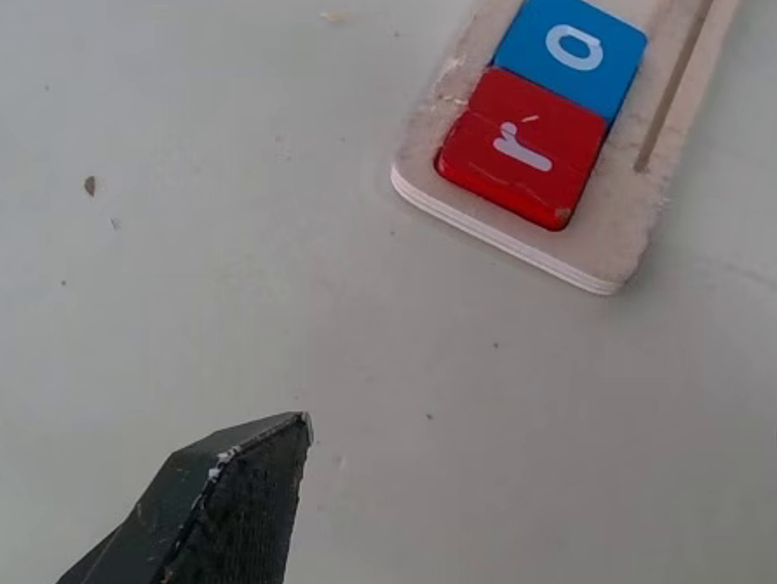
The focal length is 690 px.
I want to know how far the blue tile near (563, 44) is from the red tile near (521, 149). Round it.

I'd say 3 cm.

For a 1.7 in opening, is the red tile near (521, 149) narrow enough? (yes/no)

Yes.

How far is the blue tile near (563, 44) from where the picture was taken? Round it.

I'd say 17 cm.

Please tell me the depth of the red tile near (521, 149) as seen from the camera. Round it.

About 16 cm.

